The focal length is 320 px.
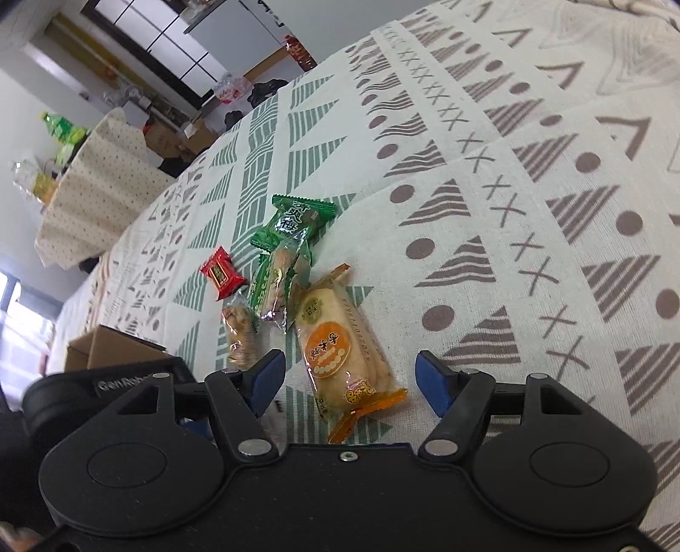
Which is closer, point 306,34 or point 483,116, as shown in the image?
point 483,116

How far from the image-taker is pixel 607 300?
0.108 m

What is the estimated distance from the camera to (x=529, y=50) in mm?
185

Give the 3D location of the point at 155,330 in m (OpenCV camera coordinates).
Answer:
(-0.232, 0.061, 0.328)

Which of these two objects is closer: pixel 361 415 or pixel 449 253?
pixel 361 415

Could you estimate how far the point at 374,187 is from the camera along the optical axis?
0.223m

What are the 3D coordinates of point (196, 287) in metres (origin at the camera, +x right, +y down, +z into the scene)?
(-0.161, 0.009, 0.310)

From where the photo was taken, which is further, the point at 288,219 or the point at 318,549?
the point at 288,219

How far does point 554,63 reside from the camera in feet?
0.545

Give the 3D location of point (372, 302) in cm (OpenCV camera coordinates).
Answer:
(1.4, 1.3, 18.4)

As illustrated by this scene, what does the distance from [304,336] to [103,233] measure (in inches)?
35.58

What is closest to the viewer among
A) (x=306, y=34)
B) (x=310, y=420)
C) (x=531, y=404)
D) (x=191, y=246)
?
(x=531, y=404)

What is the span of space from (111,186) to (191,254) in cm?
63.7

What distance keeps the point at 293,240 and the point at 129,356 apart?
0.556 feet

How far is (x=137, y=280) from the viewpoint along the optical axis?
45.9 centimetres

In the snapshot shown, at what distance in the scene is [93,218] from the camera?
69.6cm

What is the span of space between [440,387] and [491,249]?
8.8cm

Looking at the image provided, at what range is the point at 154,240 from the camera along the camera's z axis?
0.494m

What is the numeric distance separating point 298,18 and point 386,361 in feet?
4.638

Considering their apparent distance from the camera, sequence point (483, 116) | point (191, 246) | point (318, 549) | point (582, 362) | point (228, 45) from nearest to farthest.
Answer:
1. point (318, 549)
2. point (582, 362)
3. point (483, 116)
4. point (191, 246)
5. point (228, 45)

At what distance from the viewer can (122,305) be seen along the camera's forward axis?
0.454 meters

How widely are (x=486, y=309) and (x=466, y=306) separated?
0.011 metres

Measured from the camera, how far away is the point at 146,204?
0.791 metres
